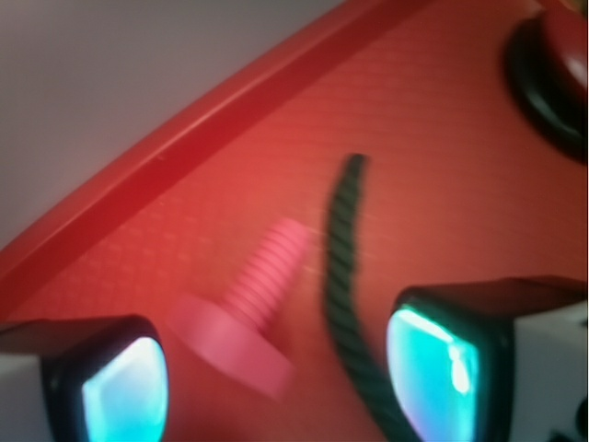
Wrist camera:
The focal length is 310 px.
(1) For this image, determine the depth of pixel [342, 417].
Solution: ~116 millimeters
(2) Any idea how far pixel [508, 146] is from pixel [408, 151]?
Solution: ~50 millimeters
(3) Which of these two is further from the camera: pixel [466, 46], pixel [218, 295]?
Solution: pixel [466, 46]
(4) Depth reading at pixel [480, 108]?
Solution: ~142 millimeters
(5) Please report the distance between the lens and pixel [408, 151].
Solution: ~138 millimeters
(6) Work out how far pixel [327, 339] is from the camera's viewpoint.
Solution: ~122 millimeters
